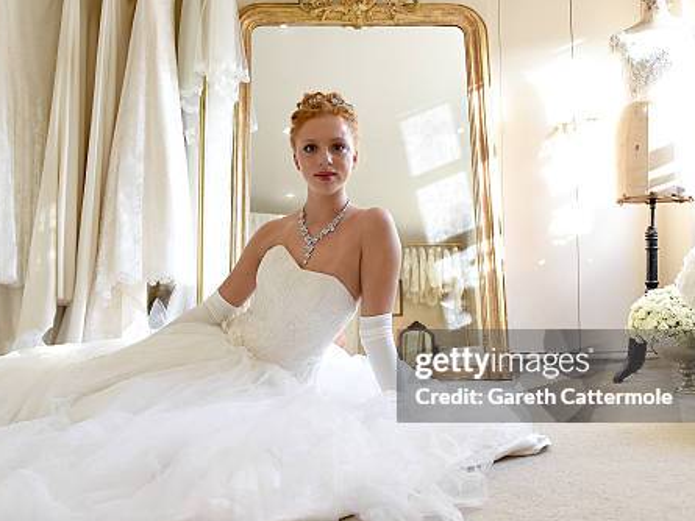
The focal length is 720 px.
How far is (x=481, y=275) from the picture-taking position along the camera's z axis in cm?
362

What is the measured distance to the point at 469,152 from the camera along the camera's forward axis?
369 centimetres

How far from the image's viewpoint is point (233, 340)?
6.11 ft

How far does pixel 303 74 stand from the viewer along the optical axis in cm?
363

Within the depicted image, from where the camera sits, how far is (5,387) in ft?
5.44

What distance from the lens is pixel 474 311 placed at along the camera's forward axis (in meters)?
3.59

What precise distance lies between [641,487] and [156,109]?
2.41 metres

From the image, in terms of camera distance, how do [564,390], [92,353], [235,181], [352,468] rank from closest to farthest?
[352,468]
[92,353]
[564,390]
[235,181]

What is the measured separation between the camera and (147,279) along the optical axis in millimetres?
2999

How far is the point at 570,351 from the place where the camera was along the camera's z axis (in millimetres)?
3691

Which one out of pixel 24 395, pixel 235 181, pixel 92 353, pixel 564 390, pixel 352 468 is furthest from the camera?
pixel 235 181

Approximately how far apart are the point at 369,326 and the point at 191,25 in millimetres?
2247

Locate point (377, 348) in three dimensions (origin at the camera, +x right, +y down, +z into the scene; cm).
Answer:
(7, 20, 163)

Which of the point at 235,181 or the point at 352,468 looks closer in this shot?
the point at 352,468

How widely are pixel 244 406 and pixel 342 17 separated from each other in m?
2.71

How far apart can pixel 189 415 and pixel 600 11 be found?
11.2 feet

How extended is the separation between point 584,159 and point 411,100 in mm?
958

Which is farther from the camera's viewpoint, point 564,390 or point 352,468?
point 564,390

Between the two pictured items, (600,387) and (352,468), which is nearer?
(352,468)

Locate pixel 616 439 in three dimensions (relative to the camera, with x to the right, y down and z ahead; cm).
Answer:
(75, 50, 205)

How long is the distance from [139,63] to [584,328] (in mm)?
2530

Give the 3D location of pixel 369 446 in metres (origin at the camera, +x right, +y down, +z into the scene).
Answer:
(0.04, 0.34, 1.33)

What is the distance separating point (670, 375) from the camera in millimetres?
3216
